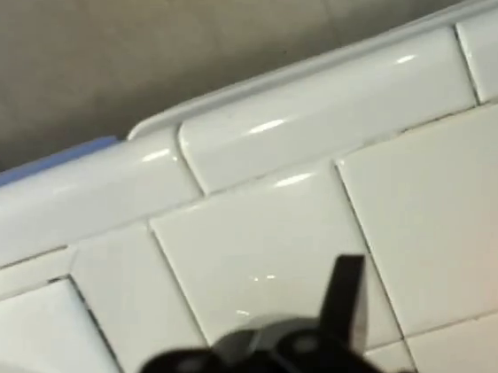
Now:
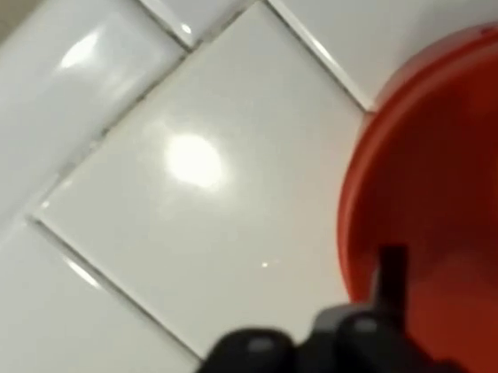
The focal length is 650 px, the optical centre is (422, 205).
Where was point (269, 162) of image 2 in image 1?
[493, 187]
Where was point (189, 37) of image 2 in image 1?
[484, 97]
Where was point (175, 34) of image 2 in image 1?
[477, 92]
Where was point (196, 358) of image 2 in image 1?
[383, 289]
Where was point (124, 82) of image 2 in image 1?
[433, 107]
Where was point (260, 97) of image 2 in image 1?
out of view
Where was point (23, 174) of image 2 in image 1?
[344, 135]
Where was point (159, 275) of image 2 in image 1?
[389, 228]
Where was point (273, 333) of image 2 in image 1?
on the gripper
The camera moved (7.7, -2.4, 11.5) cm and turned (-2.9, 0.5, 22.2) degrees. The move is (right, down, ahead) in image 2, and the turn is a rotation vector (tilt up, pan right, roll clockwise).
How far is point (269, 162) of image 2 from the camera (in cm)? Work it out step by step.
Match in image 1: (493, 187)
Lens distortion: small
Corrected for the turn = (493, 187) rotated by (2.9, -0.5, -22.2) degrees = (469, 130)
Parallax in x = 469 - 269 = 200 px
Pixels from centre = 469 - 422 = 47 px
Depth = (focal length · move right - pixels from centre · move ahead) / parallax = (650 · 7.7 - 47 · 11.5) / 200 = (5005 - 540.5) / 200 = 4464.5 / 200 = 22.3 cm
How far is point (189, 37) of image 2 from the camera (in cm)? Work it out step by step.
Match in image 1: (484, 97)
Lens distortion: small
Corrected for the turn = (484, 97) rotated by (2.9, -0.5, -22.2) degrees = (427, 49)
Parallax in x = 427 - 189 = 238 px
Pixels from centre = 427 - 422 = 5 px
Depth = (focal length · move right - pixels from centre · move ahead) / parallax = (650 · 7.7 - 5 · 11.5) / 238 = (5005 - 57.5) / 238 = 4947.5 / 238 = 20.8 cm
